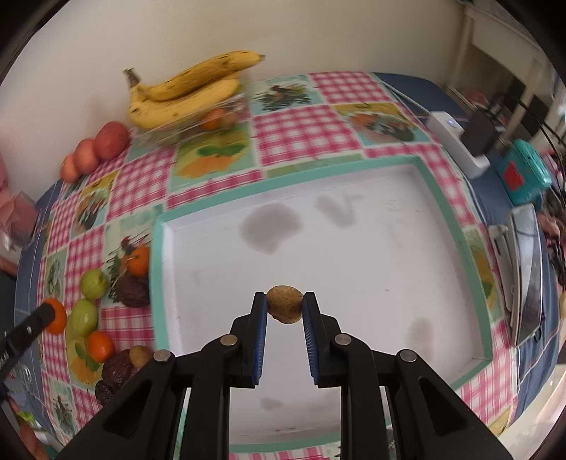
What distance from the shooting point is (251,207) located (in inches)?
8.43

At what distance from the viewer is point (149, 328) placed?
18.3 cm

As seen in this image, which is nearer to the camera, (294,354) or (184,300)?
(294,354)

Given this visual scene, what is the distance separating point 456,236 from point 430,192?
5.4cm

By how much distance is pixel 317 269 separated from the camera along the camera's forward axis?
0.606 ft

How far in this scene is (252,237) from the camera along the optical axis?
203 millimetres

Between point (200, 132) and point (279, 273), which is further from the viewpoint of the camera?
point (200, 132)

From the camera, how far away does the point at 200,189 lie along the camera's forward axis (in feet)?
0.753

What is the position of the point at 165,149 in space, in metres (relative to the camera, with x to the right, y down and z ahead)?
(-0.182, -0.146, 0.281)

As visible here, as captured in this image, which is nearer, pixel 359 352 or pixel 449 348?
pixel 359 352

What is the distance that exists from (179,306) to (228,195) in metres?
0.117

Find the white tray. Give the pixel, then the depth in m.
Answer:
(353, 248), 0.187 m

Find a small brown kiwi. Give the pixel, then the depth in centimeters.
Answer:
(285, 309), 12.1 centimeters

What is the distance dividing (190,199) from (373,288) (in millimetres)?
209

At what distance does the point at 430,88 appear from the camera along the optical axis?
0.975 feet

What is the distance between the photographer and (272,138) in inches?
9.74

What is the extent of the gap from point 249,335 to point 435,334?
0.174 m

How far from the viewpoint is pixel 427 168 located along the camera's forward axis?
0.179 m

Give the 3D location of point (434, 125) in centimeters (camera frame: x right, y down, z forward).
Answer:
(22.9, -17.7, 22.9)
